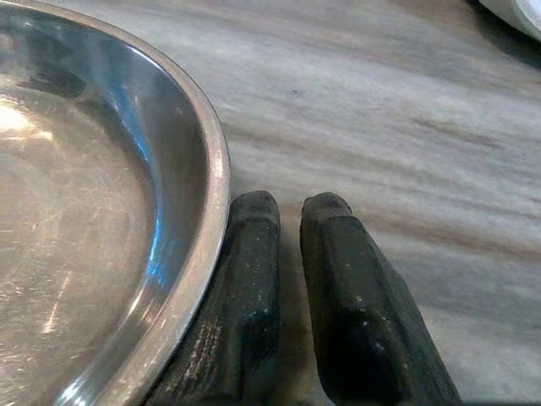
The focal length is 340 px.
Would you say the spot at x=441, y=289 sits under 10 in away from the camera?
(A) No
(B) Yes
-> B
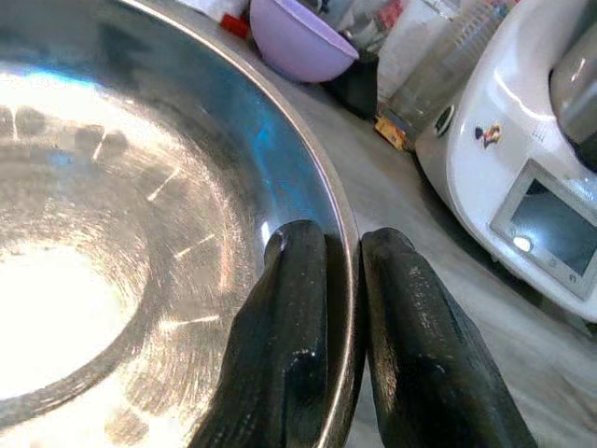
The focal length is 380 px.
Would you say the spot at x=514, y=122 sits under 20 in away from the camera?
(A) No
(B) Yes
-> B
